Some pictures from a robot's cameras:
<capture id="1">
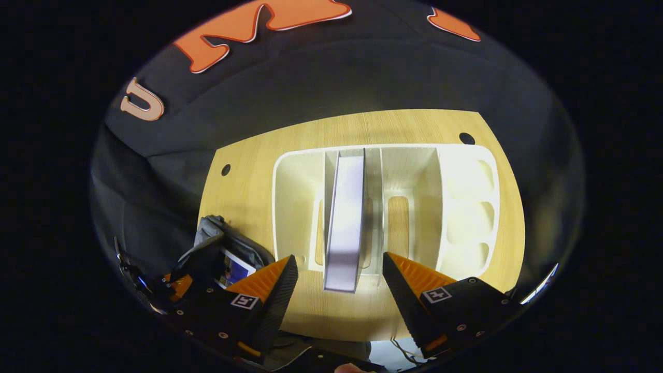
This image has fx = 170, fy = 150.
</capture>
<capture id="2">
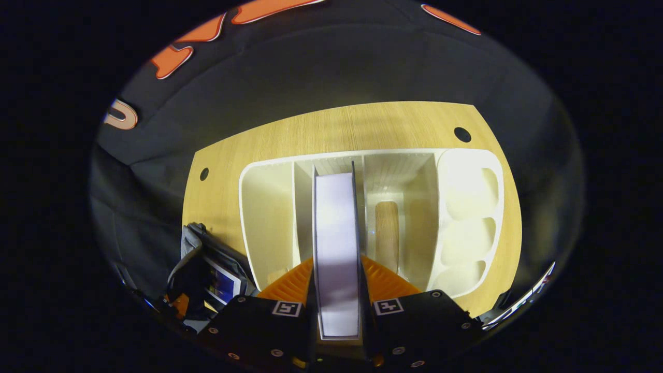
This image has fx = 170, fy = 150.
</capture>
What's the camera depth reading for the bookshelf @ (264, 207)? 26.4 centimetres
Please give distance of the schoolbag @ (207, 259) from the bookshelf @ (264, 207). 33.8 centimetres
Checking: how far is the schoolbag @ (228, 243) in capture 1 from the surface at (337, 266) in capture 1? 44.1 centimetres
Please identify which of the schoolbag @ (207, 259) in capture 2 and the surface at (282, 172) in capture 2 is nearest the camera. The surface at (282, 172) in capture 2
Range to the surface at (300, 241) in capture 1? 33.4 centimetres
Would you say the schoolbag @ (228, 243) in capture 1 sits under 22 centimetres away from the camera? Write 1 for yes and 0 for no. 0
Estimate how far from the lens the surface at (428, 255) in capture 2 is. 15.9 centimetres
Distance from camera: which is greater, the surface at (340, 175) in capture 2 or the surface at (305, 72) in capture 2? The surface at (305, 72) in capture 2
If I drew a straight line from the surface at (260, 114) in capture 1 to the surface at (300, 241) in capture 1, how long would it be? 44.3 centimetres
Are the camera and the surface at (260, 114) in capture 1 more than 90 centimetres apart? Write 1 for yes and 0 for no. 0
